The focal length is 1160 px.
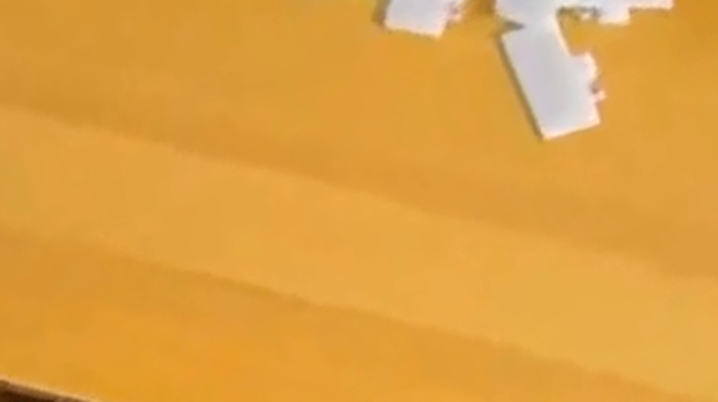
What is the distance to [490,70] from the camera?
449mm

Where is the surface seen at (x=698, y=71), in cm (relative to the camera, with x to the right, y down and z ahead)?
(13.0, -5.0, 45.1)

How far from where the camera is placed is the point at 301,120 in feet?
1.442

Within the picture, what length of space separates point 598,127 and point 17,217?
0.219m

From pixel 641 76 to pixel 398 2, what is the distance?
9.8 cm

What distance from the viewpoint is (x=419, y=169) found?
1.436 ft

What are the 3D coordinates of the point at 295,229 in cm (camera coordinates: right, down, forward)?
(-2.4, 1.1, 42.7)

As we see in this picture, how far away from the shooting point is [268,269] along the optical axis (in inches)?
16.65

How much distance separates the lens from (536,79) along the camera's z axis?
0.450 m

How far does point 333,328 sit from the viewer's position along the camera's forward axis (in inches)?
16.57

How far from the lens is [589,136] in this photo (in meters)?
0.443

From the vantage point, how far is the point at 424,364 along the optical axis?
1.371 feet

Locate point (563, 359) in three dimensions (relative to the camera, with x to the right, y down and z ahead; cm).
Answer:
(7.2, 5.7, 41.7)

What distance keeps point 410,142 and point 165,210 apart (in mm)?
96

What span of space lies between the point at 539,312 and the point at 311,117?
112mm

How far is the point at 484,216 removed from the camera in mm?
433

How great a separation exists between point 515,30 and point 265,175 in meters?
0.114

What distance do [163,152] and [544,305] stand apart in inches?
5.91
